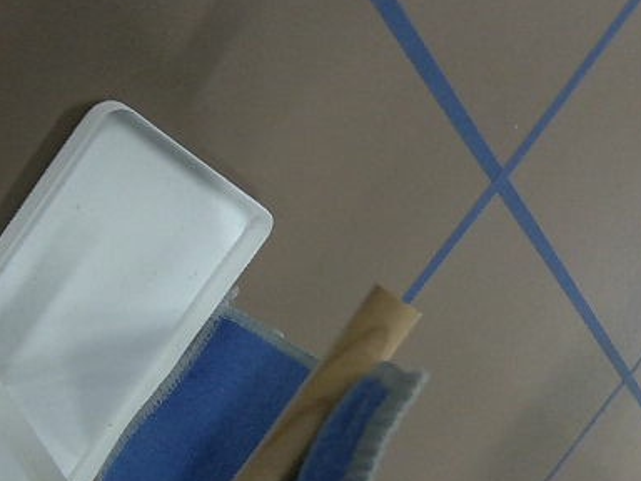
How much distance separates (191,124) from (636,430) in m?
0.742

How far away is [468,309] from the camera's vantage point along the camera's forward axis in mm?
518

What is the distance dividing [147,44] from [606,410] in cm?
65.3

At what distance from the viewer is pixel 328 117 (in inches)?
13.94

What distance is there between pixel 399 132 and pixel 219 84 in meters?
0.117

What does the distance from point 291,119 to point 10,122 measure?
0.125 m

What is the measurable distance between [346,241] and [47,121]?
181 mm

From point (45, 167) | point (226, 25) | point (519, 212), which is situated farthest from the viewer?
point (519, 212)

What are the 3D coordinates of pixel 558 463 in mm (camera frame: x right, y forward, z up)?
(226, 769, -214)

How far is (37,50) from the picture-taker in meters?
0.250

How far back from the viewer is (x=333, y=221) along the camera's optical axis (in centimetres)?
38.9

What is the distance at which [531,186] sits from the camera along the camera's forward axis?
19.54 inches

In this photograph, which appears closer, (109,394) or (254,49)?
(254,49)

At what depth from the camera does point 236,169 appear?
33.2 centimetres

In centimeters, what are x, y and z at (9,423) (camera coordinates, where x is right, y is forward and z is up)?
(-11.7, 28.1, -6.9)

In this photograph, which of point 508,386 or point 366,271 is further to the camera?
point 508,386

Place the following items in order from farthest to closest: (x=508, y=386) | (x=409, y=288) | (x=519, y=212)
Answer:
1. (x=508, y=386)
2. (x=519, y=212)
3. (x=409, y=288)

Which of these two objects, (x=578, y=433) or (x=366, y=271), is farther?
(x=578, y=433)

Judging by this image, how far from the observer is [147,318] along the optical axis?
336mm

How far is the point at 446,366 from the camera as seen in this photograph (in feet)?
1.754

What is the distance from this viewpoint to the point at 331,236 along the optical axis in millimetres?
393

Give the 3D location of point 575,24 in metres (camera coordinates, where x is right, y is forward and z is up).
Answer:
(0.139, 0.447, 0.119)

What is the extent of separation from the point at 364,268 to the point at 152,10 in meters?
0.198
